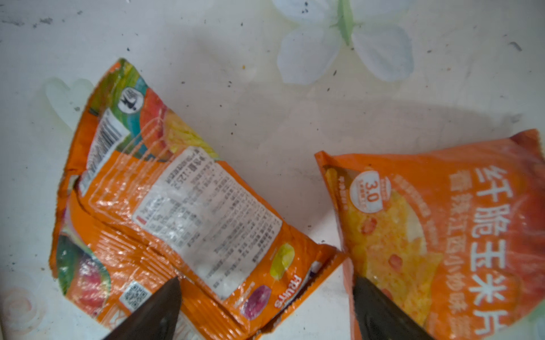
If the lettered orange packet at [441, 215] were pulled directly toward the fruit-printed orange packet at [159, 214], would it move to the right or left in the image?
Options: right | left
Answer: left
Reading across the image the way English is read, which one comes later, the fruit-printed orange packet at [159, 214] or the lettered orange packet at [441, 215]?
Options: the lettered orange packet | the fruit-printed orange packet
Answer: the lettered orange packet
